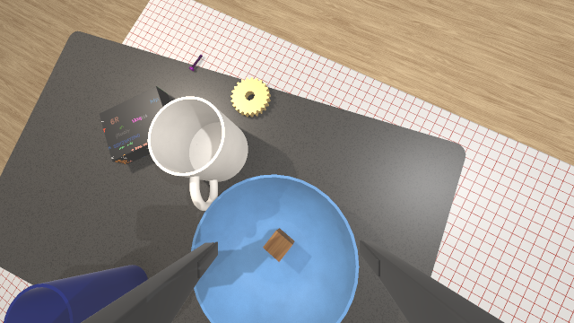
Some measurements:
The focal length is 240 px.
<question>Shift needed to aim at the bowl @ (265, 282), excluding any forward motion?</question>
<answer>Left 2.7 centimetres; down 9.1 centimetres.</answer>
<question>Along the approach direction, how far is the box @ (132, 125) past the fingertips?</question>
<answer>17.0 centimetres.</answer>
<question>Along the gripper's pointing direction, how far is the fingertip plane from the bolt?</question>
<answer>19.9 centimetres.</answer>
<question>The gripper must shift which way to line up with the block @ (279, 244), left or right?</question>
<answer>Left.</answer>
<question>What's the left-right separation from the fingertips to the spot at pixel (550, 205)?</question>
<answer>Right 29.4 centimetres.</answer>
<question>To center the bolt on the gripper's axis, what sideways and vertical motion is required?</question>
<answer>Left 13.5 centimetres; up 19.8 centimetres.</answer>
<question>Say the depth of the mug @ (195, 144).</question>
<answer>33.7 centimetres.</answer>
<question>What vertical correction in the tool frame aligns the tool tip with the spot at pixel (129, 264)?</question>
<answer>Down 8.2 centimetres.</answer>
